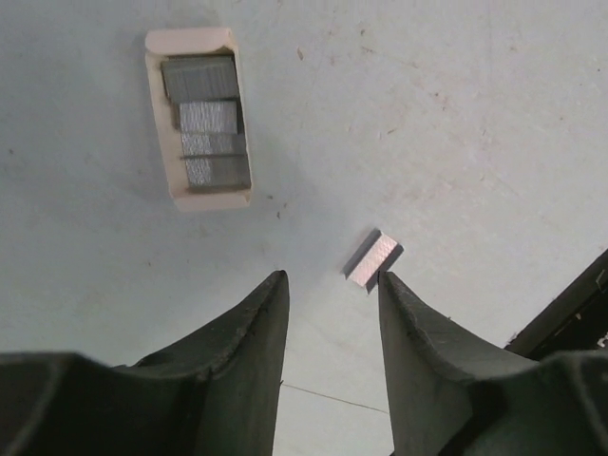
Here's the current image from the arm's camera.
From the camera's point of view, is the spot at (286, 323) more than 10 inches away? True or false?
false
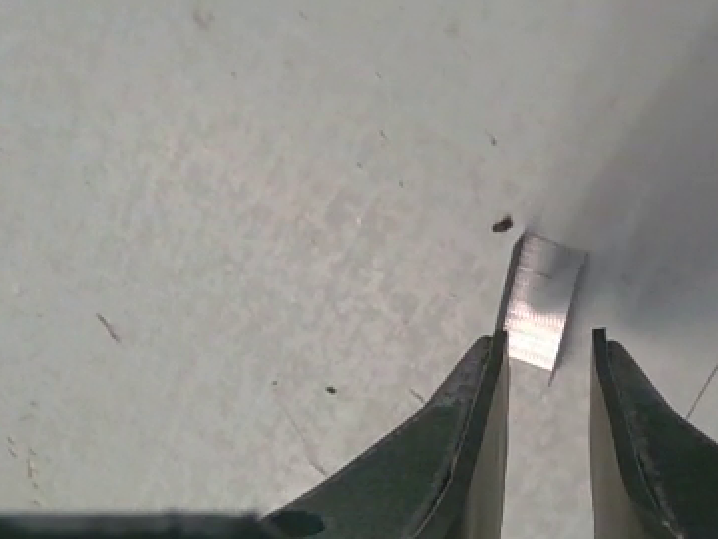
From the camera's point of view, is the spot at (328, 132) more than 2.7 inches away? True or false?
true
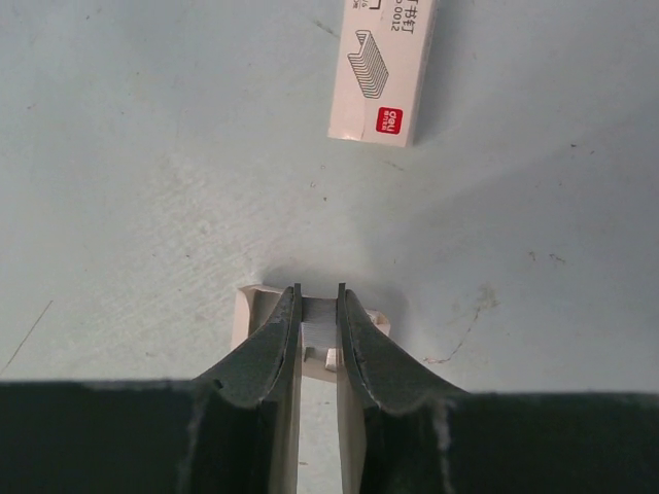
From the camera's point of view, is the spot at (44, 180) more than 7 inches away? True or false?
true
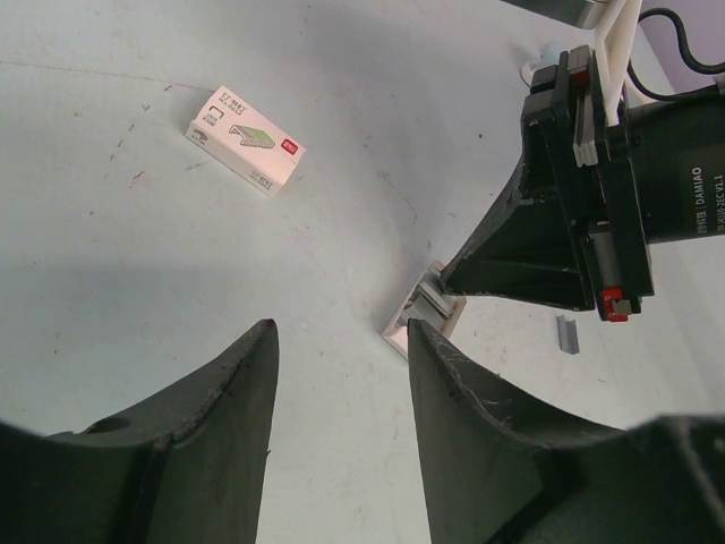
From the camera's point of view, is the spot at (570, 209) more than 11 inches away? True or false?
false
